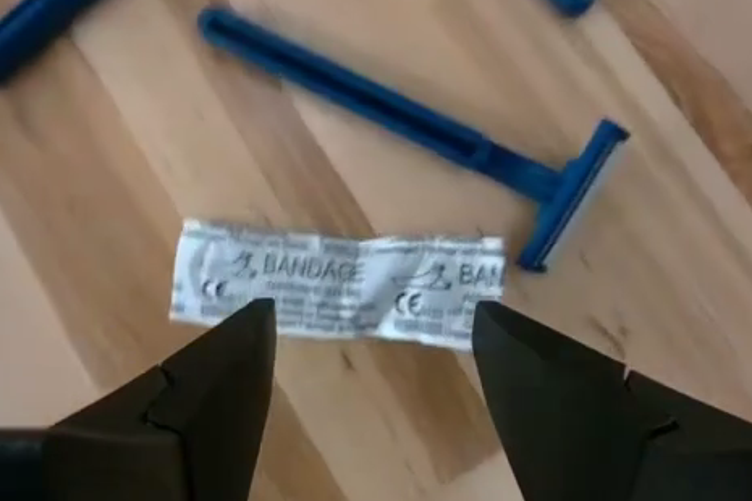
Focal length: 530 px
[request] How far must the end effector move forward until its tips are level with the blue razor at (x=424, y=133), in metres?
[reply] 0.043
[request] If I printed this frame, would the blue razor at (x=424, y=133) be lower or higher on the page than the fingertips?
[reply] higher
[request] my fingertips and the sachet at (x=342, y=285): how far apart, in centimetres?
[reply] 3.2
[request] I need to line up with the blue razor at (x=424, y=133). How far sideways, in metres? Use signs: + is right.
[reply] +0.015
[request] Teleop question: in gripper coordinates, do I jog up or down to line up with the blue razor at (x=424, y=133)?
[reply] up
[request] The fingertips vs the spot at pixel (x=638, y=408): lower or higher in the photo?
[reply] higher
